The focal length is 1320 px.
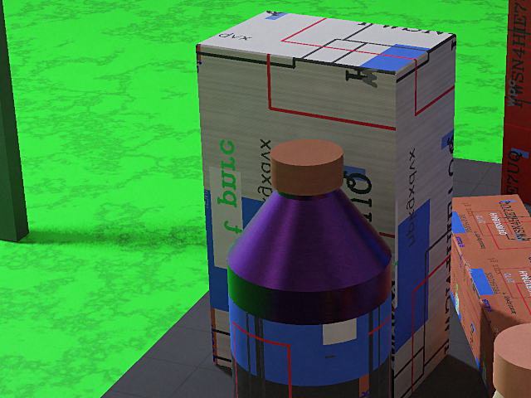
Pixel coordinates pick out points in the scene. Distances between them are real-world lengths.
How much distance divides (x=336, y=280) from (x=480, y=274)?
0.176 m

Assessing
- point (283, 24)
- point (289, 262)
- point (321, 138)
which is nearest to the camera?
point (289, 262)

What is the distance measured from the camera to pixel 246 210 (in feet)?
2.084

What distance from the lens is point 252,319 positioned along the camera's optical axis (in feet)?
1.774

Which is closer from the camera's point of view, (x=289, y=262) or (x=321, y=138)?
(x=289, y=262)

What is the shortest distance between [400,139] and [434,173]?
49mm

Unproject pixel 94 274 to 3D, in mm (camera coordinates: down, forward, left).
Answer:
(126, 2185, 285)

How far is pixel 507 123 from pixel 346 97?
292mm

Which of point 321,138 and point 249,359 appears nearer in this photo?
point 249,359

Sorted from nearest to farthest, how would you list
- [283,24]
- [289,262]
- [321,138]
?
[289,262], [321,138], [283,24]

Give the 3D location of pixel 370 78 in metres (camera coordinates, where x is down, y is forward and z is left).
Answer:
(-0.053, 0.573, -0.046)

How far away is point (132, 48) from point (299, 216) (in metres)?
2.904

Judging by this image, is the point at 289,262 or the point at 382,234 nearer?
the point at 289,262

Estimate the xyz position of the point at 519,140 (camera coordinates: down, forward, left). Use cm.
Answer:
(-3.8, 84.6, -16.4)

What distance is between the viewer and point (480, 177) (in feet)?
2.964

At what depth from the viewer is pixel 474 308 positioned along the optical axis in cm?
67.3

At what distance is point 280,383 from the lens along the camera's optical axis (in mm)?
545

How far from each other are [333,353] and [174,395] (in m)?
0.144

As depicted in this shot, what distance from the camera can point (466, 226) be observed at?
736mm

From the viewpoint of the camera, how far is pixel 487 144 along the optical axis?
2.674m

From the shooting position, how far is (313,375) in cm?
54.0

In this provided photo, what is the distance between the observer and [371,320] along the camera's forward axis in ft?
1.776

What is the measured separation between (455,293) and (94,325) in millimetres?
1357
